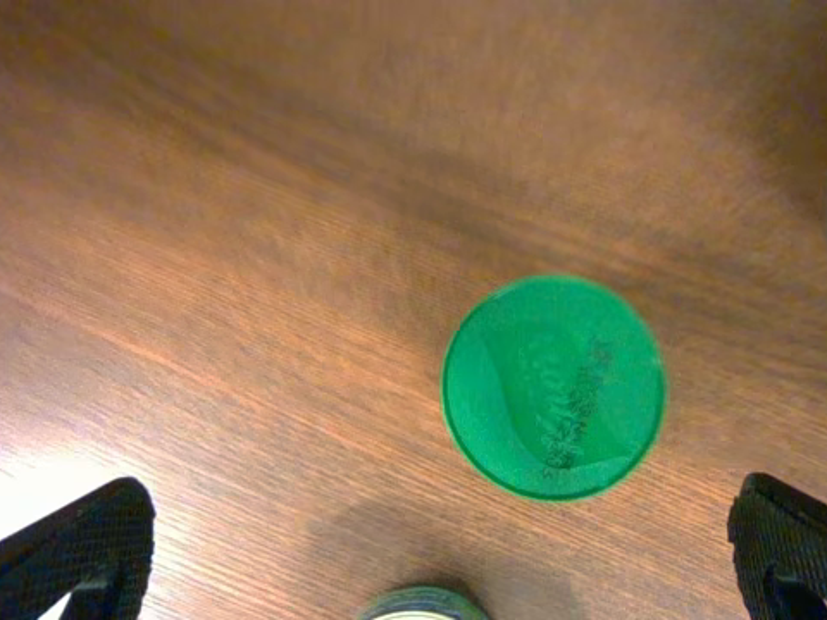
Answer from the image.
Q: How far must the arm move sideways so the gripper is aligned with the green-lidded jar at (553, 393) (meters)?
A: right by 0.027m
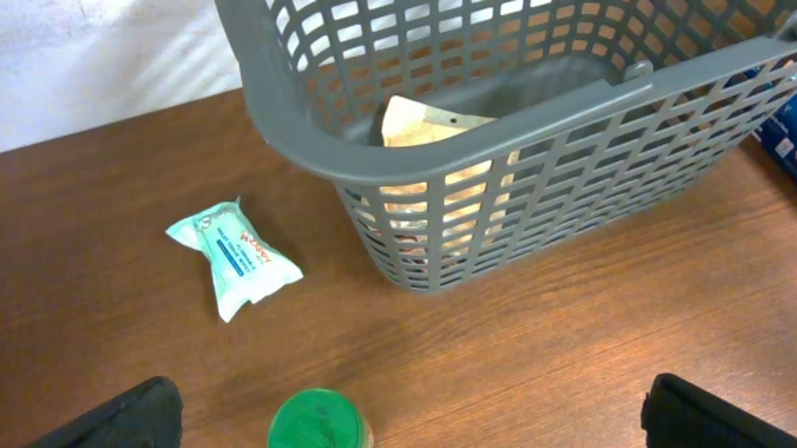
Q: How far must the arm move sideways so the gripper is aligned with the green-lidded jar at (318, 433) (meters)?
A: left by 0.077m
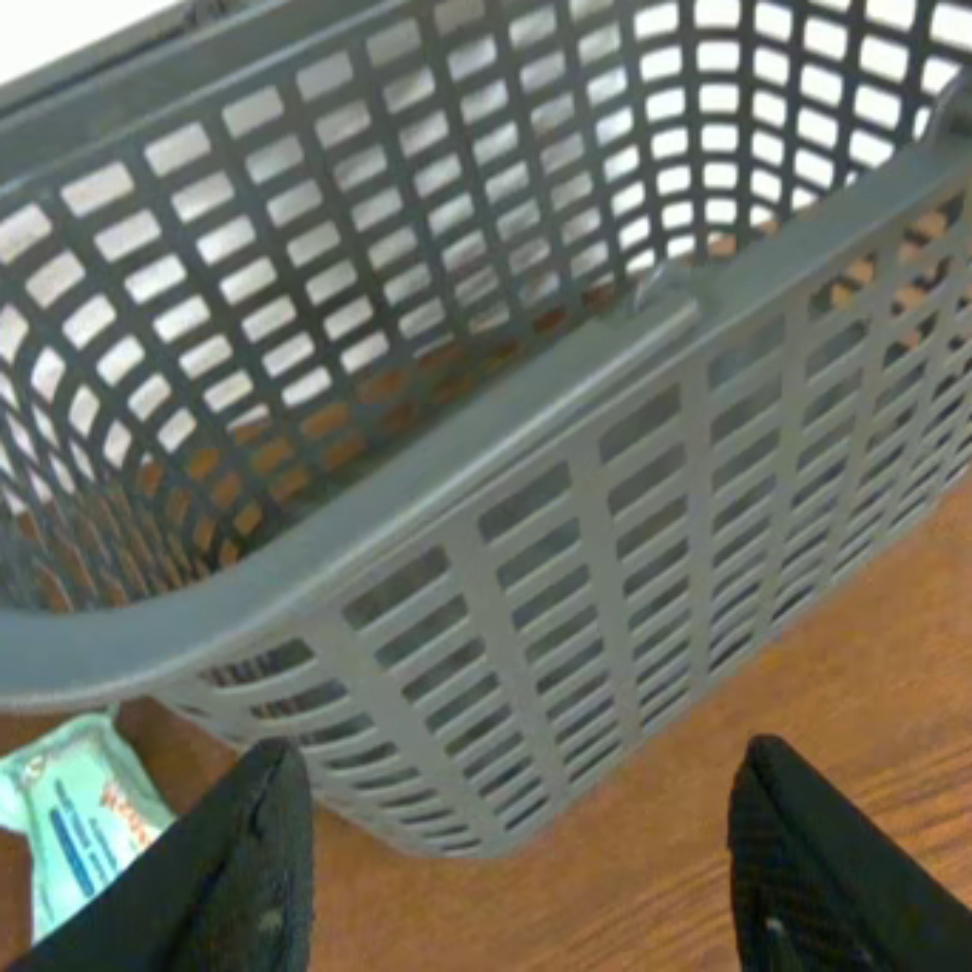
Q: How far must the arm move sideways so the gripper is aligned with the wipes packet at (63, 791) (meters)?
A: left by 0.229m
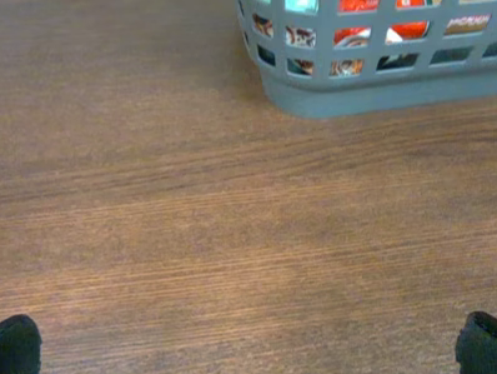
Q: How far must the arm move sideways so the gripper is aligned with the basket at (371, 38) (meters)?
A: right by 0.063m
